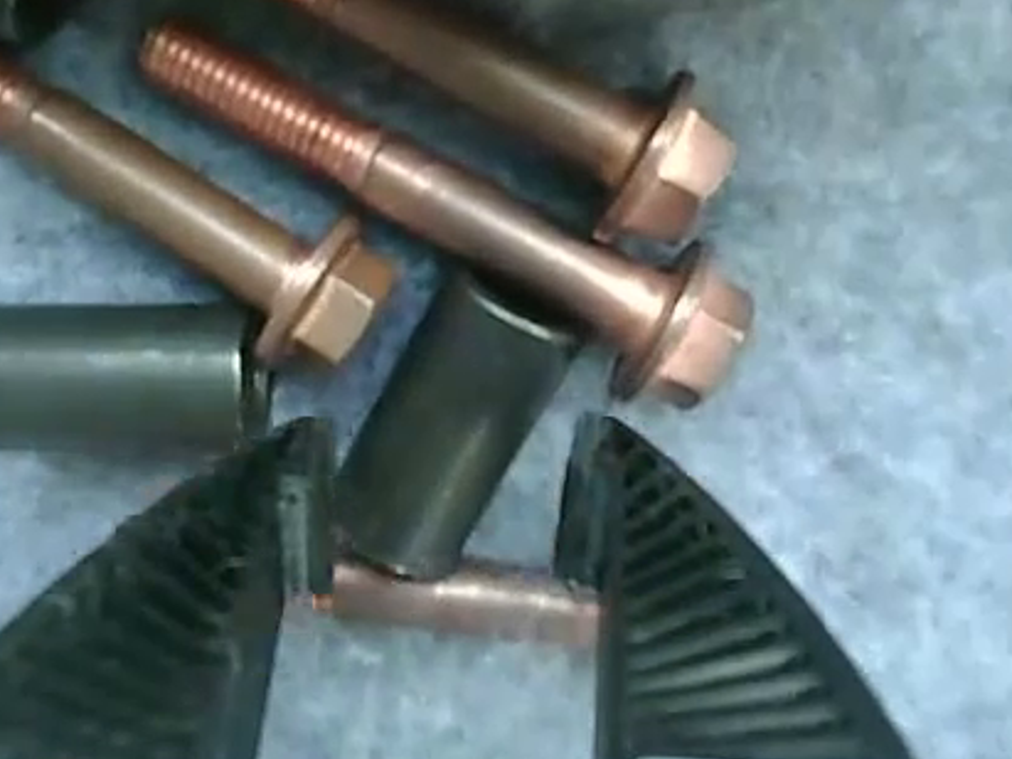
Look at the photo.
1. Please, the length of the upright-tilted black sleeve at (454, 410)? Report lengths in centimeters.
Somewhere around 4 cm.
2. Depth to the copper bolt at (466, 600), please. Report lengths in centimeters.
Approximately 13 cm.
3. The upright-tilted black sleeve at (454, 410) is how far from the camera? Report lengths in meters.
0.12 m.
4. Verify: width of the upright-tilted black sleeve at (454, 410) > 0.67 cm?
Yes
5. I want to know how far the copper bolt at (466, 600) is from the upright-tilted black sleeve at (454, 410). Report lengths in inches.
Looks like 1 in.
